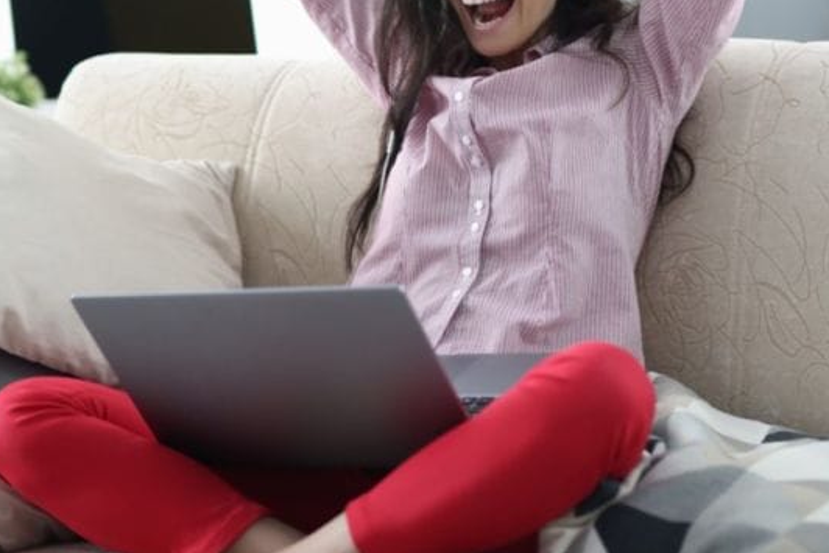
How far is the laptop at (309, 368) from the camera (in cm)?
128.3
